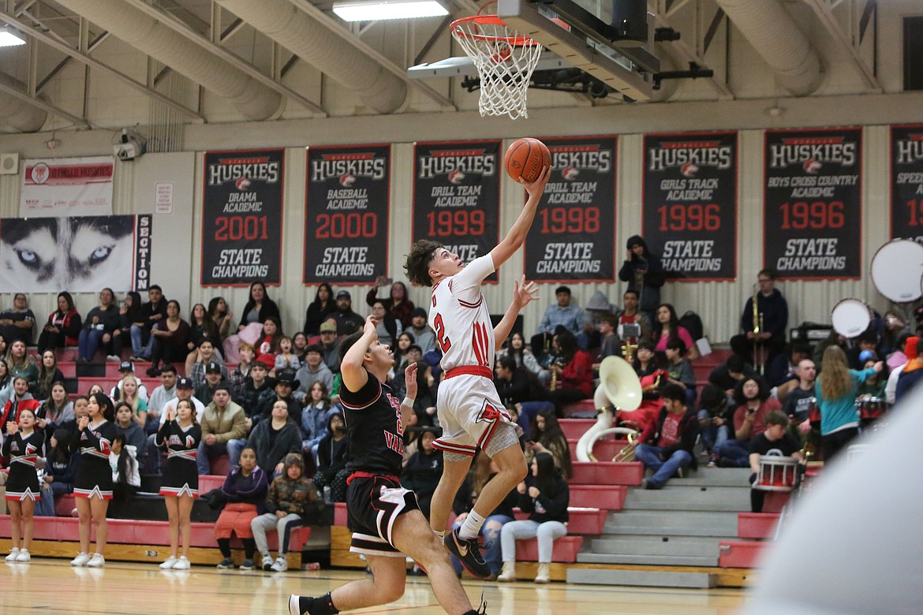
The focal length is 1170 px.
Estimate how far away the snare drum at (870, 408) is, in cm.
1101.6
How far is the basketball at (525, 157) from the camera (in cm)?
696.9
